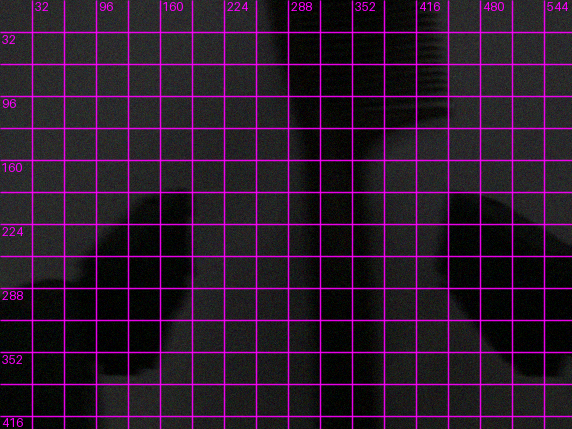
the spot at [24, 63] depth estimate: 14.4 centimetres
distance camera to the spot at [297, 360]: 13.0 centimetres
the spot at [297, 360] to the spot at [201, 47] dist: 11.2 centimetres
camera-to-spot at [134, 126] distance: 13.8 centimetres
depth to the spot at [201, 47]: 13.4 centimetres
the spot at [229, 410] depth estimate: 13.3 centimetres
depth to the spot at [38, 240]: 14.3 centimetres
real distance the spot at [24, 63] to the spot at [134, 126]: 5.1 centimetres
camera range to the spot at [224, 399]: 13.3 centimetres
